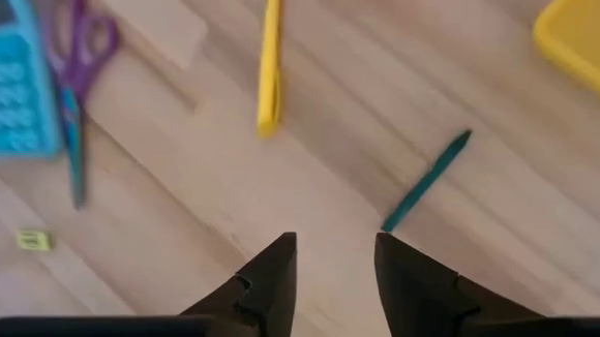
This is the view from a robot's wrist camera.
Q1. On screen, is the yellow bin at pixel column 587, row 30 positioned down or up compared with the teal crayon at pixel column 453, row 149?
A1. Up

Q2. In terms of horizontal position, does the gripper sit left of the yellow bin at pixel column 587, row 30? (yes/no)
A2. Yes

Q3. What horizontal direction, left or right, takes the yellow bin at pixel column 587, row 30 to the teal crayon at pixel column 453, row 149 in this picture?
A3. Left

